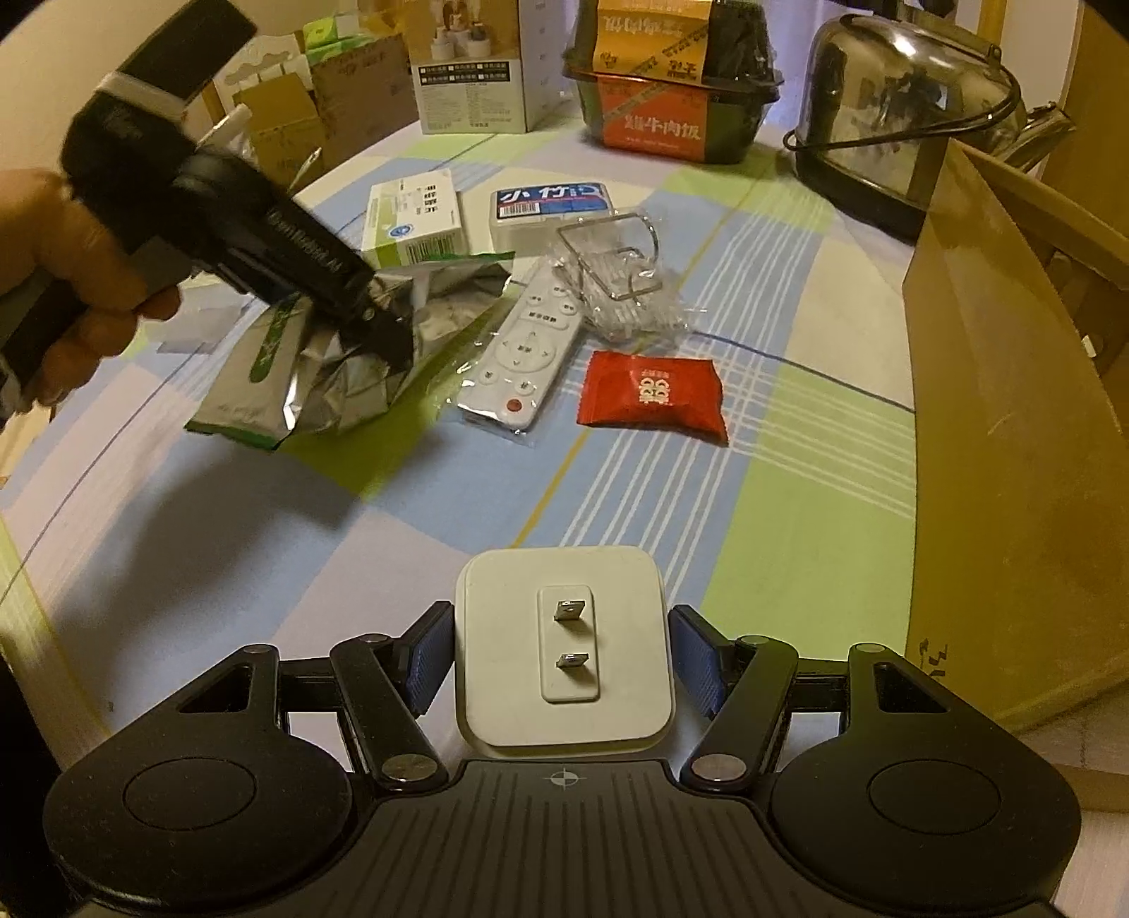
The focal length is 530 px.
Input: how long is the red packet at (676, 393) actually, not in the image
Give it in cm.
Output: 6.7 cm
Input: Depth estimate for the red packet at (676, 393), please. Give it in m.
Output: 0.235 m
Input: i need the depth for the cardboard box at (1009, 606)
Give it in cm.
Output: 10.8 cm
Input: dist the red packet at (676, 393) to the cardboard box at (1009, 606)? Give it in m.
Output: 0.167 m
